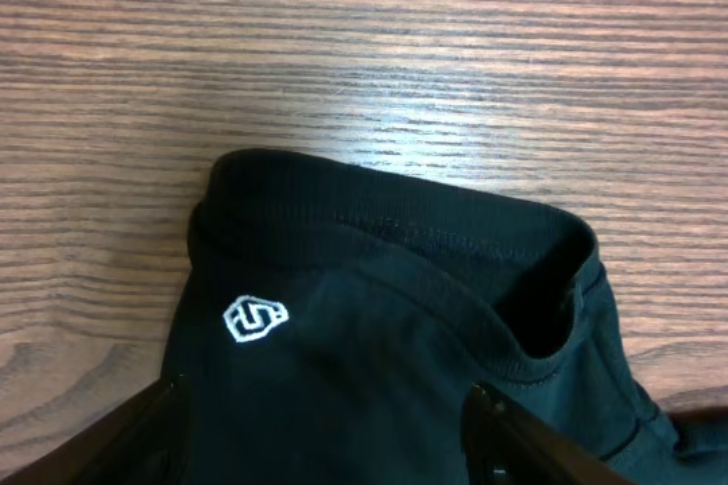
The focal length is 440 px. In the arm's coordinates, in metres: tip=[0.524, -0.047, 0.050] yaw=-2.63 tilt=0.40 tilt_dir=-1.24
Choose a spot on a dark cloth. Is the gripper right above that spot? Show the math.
Dark cloth: pixel (434, 280)
Going straight down, the gripper lands at: (316, 337)
Error right in the picture ≈ 0.039 m
Error up in the picture ≈ 0.019 m
Picture right, in the arm's axes = (cos(yaw), sin(yaw)) = (cos(-2.63), sin(-2.63)) = (-0.872, -0.490)
Picture up, in the arm's axes = (-sin(yaw), cos(yaw)) = (0.490, -0.872)
Move = error right × picture right + error up × picture up = 0.039 × (-0.872, -0.490) + 0.019 × (0.490, -0.872) = (-0.025, -0.036) m
Target = tip + move = (0.524, -0.047) + (-0.025, -0.036) = (0.499, -0.083) m
Length of the move = √((-0.025)² + (-0.036)²) = 0.044 m
Lined up (within 0.02 m)? 0.044 ≥ 0.02, so no
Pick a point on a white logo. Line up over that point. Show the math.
White logo: pixel (255, 315)
Going straight down, the gripper lands at: (316, 337)
Error right in the picture ≈ -0.019 m
Error up in the picture ≈ 0.007 m
Picture right, in the arm's axes = (cos(yaw), sin(yaw)) = (cos(-2.63), sin(-2.63)) = (-0.872, -0.490)
Picture up, in the arm's axes = (-sin(yaw), cos(yaw)) = (0.490, -0.872)
Move = error right × picture right + error up × picture up = -0.019 × (-0.872, -0.490) + 0.007 × (0.490, -0.872) = (0.020, 0.003) m
Target = tip + move = (0.524, -0.047) + (0.020, 0.003) = (0.544, -0.044) m
Length of the move = √(0.020² + 0.003²) = 0.02022 m
Lined up before moving (within 0.02 m)? 0.02022 ≥ 0.02, so no
